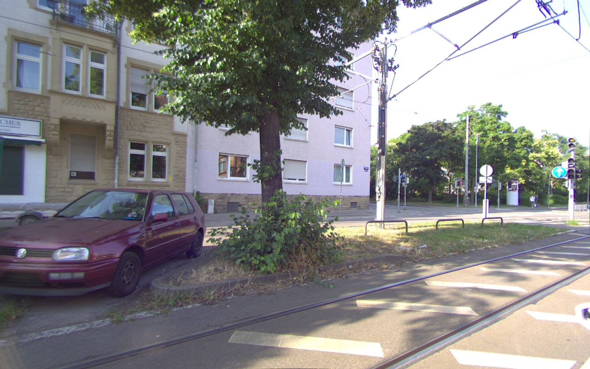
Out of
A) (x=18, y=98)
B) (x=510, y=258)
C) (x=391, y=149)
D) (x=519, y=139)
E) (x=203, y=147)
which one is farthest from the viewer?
(x=391, y=149)

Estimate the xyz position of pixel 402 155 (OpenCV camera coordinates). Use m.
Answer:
(14.75, -4.23, 42.59)

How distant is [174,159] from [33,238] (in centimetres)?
1353

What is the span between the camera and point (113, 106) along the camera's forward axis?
14759mm

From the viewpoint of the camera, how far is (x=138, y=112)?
606 inches

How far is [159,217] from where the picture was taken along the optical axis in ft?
15.7

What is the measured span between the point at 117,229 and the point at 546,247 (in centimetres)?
1047

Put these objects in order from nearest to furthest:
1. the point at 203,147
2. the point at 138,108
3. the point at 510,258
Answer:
1. the point at 510,258
2. the point at 138,108
3. the point at 203,147

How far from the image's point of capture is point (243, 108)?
16.3ft

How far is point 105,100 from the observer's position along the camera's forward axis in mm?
13747

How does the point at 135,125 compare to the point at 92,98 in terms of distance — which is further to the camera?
the point at 135,125

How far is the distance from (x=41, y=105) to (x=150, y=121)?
4.34 m

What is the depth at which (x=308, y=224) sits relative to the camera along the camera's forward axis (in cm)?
577

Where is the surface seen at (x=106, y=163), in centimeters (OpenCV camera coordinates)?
(-920, -109, 1462)

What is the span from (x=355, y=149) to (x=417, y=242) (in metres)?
17.3

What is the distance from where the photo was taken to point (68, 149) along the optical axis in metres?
13.9

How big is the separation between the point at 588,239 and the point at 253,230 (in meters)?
11.7

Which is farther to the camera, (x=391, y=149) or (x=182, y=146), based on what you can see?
(x=391, y=149)

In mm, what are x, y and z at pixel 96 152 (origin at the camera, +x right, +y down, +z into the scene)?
(-9572, -1591, 14416)

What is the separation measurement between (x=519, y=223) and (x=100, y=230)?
16213mm

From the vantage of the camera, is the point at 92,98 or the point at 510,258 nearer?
the point at 510,258

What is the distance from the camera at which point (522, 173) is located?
49986mm

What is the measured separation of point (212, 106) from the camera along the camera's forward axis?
15.0 feet
